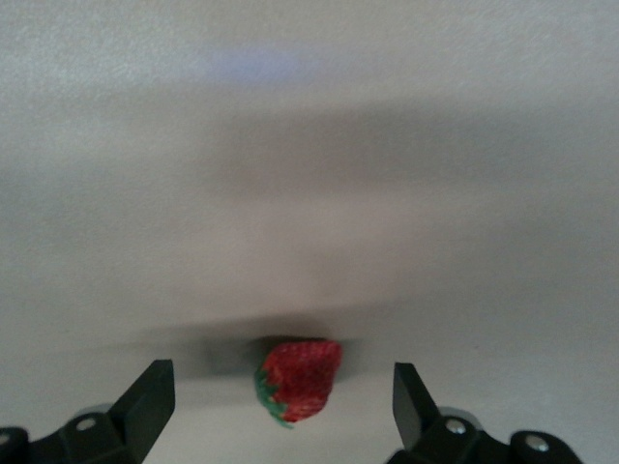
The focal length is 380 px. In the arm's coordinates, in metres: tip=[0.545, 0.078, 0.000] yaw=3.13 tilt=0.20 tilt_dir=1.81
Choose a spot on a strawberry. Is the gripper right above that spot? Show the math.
Strawberry: at (295, 376)
Going straight down, the gripper lands at: (287, 369)
Offset right in the picture ≈ 0.004 m
Offset up in the picture ≈ 0.007 m
Picture right, in the arm's axes = (cos(yaw), sin(yaw)) = (cos(3.13), sin(3.13)) = (-1.000, 0.012)
Picture up, in the arm's axes = (-sin(yaw), cos(yaw)) = (-0.012, -1.000)
Move = offset right × picture right + offset up × picture up = 0.004 × (-1.000, 0.012) + 0.007 × (-0.012, -1.000) = (-0.004, -0.007) m
Target = tip + move = (0.545, 0.078) + (-0.004, -0.007) = (0.541, 0.071) m
Length of the move = √((-0.004)² + (-0.007)²) = 0.008 m
Lined up (within 0.02 m)? 0.008 < 0.02, so yes
